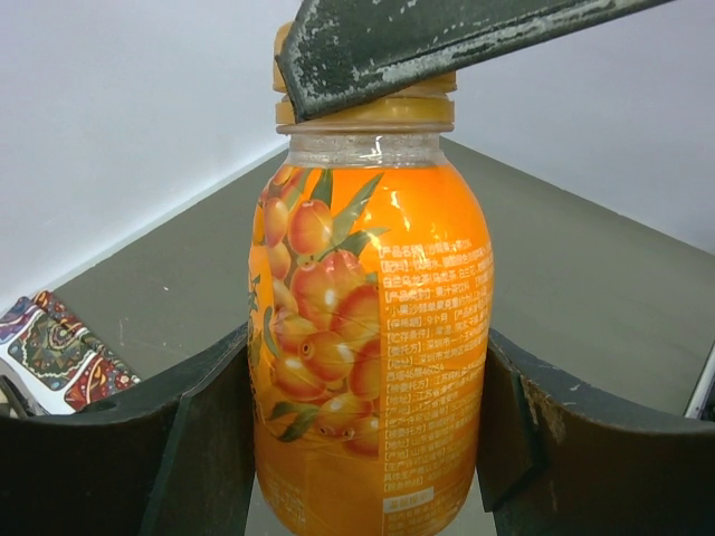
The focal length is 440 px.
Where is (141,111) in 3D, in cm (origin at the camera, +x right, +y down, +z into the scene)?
(-31.3, -22.2, 61.0)

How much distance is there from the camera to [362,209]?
0.272 ft

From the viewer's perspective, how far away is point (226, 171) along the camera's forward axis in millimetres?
773

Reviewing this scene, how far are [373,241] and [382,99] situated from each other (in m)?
0.027

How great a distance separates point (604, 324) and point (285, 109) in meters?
0.569

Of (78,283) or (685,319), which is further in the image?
(78,283)

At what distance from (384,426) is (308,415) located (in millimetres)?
16

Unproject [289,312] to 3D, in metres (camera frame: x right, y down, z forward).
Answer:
(-0.015, 0.009, 0.087)

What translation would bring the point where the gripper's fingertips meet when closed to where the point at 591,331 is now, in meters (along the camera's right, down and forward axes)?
(0.284, 0.059, 0.392)

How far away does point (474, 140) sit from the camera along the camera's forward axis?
81.5 centimetres

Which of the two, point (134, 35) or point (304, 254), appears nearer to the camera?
point (304, 254)

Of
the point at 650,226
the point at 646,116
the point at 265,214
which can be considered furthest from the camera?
the point at 650,226

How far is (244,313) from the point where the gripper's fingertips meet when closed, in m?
0.449

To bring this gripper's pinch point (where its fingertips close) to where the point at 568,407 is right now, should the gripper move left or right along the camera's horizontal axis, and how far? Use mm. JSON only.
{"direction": "right", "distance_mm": 33}

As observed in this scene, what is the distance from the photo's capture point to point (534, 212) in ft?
2.242

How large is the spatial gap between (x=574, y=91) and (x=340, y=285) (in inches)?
27.87

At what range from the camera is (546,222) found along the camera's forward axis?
669mm

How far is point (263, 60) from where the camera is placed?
2.372 ft

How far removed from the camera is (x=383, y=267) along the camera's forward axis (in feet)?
0.266

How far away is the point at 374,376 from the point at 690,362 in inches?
22.87

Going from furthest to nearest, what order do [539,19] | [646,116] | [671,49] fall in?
[646,116]
[671,49]
[539,19]

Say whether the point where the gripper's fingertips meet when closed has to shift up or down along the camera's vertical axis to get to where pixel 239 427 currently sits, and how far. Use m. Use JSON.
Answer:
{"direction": "down", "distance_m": 0.020}

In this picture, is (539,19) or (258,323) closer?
(539,19)

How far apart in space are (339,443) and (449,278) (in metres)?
0.041

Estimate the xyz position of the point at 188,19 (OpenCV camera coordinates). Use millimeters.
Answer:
(-242, -345, 597)

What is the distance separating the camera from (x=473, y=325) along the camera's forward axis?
9.2 centimetres

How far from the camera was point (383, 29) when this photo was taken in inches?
2.83
